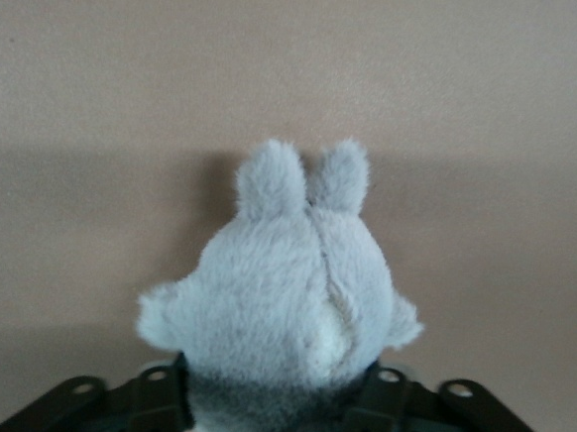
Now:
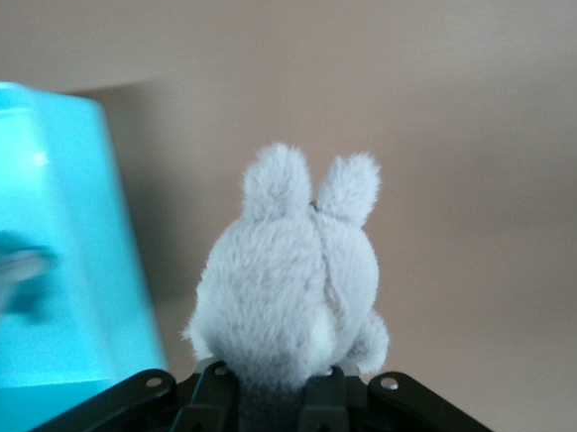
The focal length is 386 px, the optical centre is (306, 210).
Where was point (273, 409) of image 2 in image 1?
moved
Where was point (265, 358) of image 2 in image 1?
moved
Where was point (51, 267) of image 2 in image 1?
out of view
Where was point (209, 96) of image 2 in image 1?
out of view
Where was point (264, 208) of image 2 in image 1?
moved
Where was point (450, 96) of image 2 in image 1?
[92, 44]
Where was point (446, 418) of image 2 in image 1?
on the gripper
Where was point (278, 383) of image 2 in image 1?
moved
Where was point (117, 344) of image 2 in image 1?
out of view
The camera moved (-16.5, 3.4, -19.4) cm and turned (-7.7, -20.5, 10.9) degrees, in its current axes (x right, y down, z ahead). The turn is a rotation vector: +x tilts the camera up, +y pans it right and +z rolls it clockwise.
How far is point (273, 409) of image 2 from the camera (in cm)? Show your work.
In image 1: it moved, so can't triangulate
Depth by eye ≈ 11.7 cm
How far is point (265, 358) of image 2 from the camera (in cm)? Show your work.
In image 1: it moved, so can't triangulate
Depth by eye ≈ 11.9 cm
